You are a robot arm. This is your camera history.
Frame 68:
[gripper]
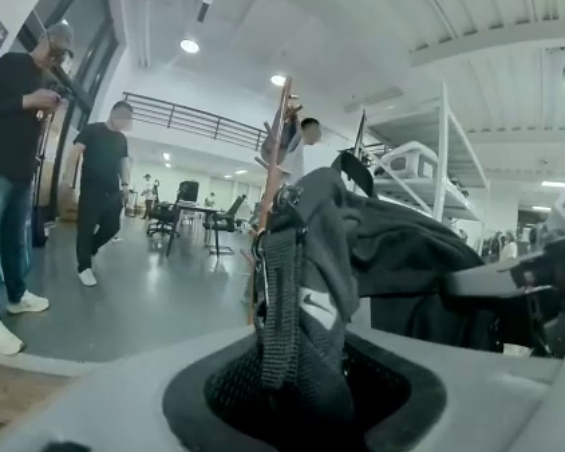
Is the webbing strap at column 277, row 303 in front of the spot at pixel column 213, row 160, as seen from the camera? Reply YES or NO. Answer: YES
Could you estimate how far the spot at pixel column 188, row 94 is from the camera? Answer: In camera coordinates, the spot at pixel column 188, row 94 has a depth of 5.18 m.
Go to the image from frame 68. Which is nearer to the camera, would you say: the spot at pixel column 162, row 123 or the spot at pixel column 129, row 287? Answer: From the camera's viewpoint, the closer of the spot at pixel column 162, row 123 and the spot at pixel column 129, row 287 is the spot at pixel column 129, row 287.
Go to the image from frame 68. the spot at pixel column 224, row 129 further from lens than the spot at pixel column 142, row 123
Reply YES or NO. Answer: YES
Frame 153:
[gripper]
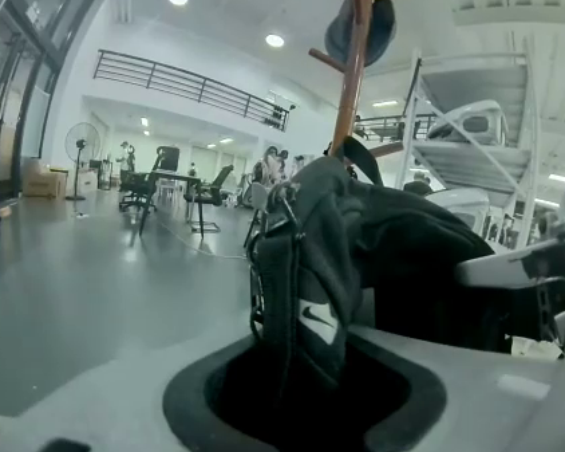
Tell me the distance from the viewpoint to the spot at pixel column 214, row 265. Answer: The picture puts the spot at pixel column 214, row 265 at a depth of 1.87 m.
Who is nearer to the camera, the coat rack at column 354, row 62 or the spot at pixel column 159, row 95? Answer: Of the spot at pixel column 159, row 95 and the coat rack at column 354, row 62, the one nearer the lens is the coat rack at column 354, row 62.
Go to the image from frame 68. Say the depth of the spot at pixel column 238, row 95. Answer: The camera's distance to the spot at pixel column 238, row 95 comes out to 5.90 m.
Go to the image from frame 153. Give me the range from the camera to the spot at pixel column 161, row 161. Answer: The range from the camera to the spot at pixel column 161, row 161 is 3.42 m.
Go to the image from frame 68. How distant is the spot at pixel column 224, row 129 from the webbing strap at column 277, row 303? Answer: Going straight from the webbing strap at column 277, row 303 to the spot at pixel column 224, row 129 covers 6.97 m.
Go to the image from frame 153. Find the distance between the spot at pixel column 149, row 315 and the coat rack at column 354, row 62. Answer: The spot at pixel column 149, row 315 and the coat rack at column 354, row 62 sit about 1.47 m from each other.
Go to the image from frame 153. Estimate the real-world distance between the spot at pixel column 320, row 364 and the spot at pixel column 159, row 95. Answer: The actual distance between the spot at pixel column 320, row 364 and the spot at pixel column 159, row 95 is close to 6.32 m.
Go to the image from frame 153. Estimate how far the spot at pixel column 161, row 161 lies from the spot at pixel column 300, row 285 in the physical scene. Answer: The spot at pixel column 300, row 285 and the spot at pixel column 161, row 161 are 4.21 m apart.
